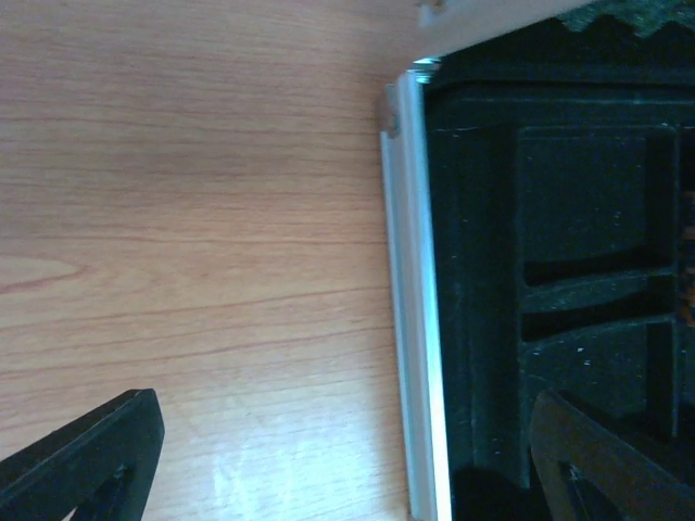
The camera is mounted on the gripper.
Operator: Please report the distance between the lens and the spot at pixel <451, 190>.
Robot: The spot at pixel <451, 190> has a depth from the camera of 18.2 centimetres.
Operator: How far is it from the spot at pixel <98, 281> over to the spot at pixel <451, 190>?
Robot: From the spot at pixel <98, 281> to the spot at pixel <451, 190> it is 14.2 centimetres.
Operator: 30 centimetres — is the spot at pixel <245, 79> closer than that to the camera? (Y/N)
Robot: Y.
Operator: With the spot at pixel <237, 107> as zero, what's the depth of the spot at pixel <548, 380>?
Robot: The camera's distance to the spot at pixel <548, 380> is greater than its distance to the spot at pixel <237, 107> by 4.9 centimetres.
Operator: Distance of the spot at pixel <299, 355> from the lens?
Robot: The distance from the camera to the spot at pixel <299, 355> is 17.6 centimetres.
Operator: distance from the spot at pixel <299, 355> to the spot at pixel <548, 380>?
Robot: The direct distance between the spot at pixel <299, 355> and the spot at pixel <548, 380> works out to 12.8 centimetres.
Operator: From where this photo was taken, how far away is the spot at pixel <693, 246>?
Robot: The spot at pixel <693, 246> appears at a camera distance of 21.6 centimetres.
